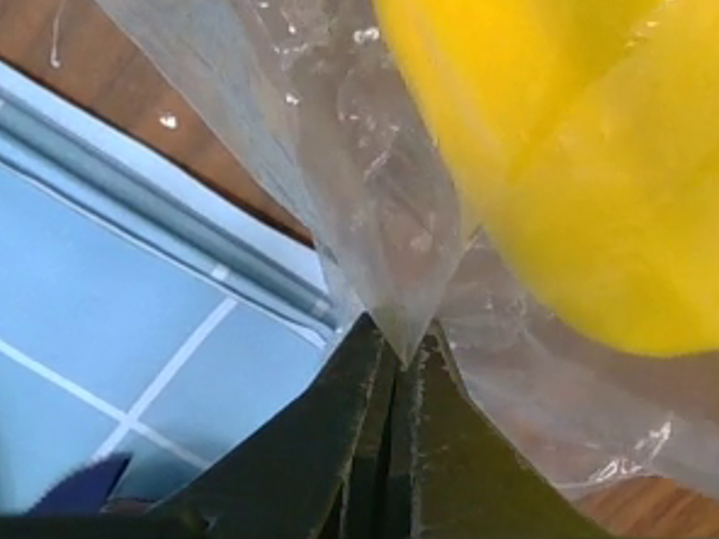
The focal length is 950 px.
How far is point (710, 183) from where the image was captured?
0.129 metres

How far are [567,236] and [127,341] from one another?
0.127 m

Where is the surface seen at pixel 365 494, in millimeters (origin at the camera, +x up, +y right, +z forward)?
(-19, 1, 85)

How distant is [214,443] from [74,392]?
37 millimetres

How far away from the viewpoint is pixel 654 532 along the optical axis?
0.819 feet

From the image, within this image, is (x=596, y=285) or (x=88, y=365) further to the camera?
(x=88, y=365)

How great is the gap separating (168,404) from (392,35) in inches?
5.03

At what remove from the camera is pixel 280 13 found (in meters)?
0.171

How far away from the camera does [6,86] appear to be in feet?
0.665

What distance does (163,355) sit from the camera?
9.21 inches

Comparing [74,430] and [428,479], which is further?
[74,430]

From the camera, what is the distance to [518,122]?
139 millimetres

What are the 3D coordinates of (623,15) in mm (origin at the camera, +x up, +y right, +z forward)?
(36, 37, 128)

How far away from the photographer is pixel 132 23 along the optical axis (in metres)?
0.191

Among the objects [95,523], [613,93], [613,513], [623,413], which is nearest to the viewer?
[95,523]

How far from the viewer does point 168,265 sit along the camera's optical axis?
219 millimetres

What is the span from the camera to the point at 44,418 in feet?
0.819

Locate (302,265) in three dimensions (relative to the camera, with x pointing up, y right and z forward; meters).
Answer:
(0.001, -0.012, 0.216)

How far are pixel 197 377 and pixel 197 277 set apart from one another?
0.033 metres

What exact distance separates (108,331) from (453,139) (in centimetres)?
11.6

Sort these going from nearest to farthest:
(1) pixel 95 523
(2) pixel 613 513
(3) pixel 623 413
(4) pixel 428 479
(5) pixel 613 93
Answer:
1. (1) pixel 95 523
2. (4) pixel 428 479
3. (5) pixel 613 93
4. (3) pixel 623 413
5. (2) pixel 613 513

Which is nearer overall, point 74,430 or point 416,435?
point 416,435

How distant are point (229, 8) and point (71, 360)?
10.3cm
